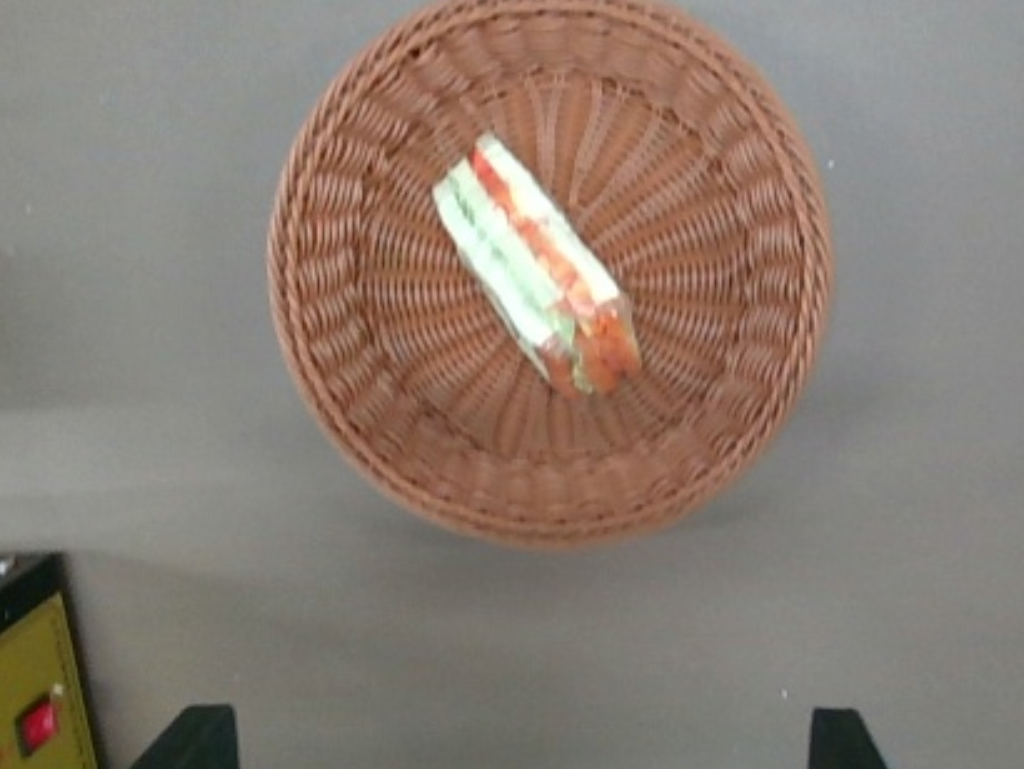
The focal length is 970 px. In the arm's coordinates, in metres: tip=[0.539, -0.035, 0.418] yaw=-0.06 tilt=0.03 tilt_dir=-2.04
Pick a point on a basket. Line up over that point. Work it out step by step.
Basket: at (673, 156)
Where the gripper would land: (588, 363)
Offset right in the image ≈ 0.048 m
Offset up in the image ≈ 0.117 m
Image right, in the arm's axes = (cos(yaw), sin(yaw)) = (cos(-0.06), sin(-0.06)) = (0.998, -0.060)
Image up, in the arm's axes = (-sin(yaw), cos(yaw)) = (0.060, 0.998)
Move = offset right · image right + offset up · image up = 0.048 · (0.998, -0.060) + 0.117 · (0.060, 0.998) = (0.055, 0.114) m
New position = tip + move = (0.539, -0.035) + (0.055, 0.114) = (0.594, 0.079) m
Distance to move = √(0.055² + 0.114²) = 0.127 m
Lined up before moving (within 0.02 m)? 0.127 ≥ 0.02, so no
